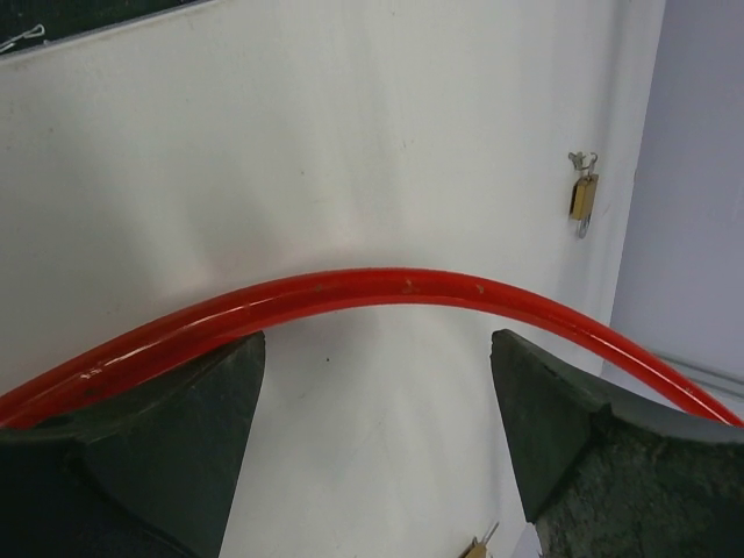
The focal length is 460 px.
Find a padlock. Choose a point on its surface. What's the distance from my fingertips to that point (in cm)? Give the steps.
Where the fingertips would meet: at (374, 341), depth ≈ 14.9 cm
Padlock: at (585, 191), depth ≈ 38.1 cm
Ahead = object depth - fingertip depth = 38.1 - 14.9 = 23.2 cm
Right of the fingertips ≈ 17.7 cm
Down from the fingertips ≈ -9.7 cm
Straight-line distance = √(ahead² + right² + down²) = √(23.2² + 17.7² + (-9.7)²) = 30.8 cm
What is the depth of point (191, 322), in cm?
11.9
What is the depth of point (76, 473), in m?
0.060
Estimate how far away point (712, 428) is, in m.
0.072
